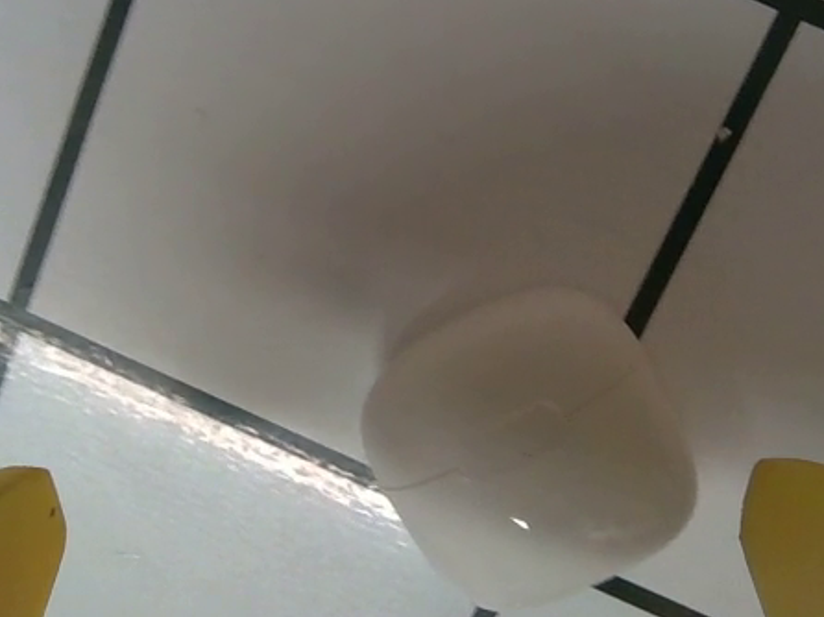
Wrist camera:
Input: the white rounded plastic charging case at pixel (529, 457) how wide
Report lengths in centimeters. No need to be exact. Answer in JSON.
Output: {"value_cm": 5}
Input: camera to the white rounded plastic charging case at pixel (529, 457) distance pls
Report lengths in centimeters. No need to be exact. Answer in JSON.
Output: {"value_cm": 11}
